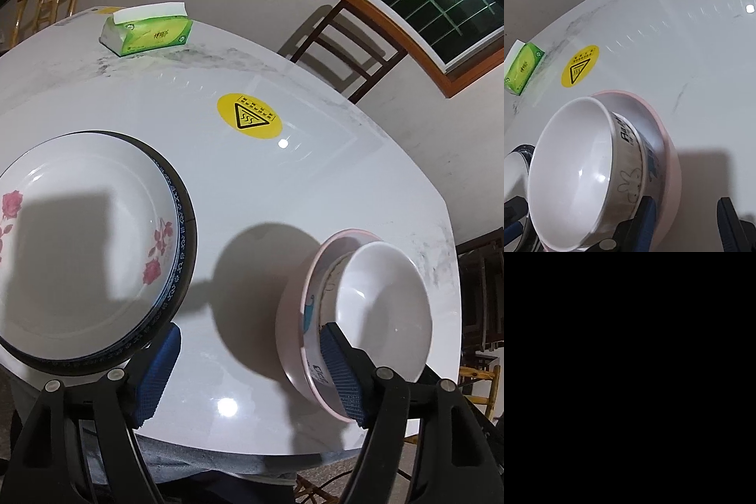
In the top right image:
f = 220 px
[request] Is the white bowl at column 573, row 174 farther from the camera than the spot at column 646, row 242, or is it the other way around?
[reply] the white bowl at column 573, row 174
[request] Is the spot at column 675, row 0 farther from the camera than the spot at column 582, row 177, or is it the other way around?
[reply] the spot at column 675, row 0
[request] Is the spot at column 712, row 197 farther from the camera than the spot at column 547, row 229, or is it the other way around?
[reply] the spot at column 712, row 197
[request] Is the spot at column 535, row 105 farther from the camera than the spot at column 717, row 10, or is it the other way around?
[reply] the spot at column 535, row 105
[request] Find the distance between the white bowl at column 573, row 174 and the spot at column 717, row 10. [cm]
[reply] 29.3 centimetres
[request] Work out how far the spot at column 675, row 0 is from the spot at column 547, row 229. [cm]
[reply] 38.8 centimetres
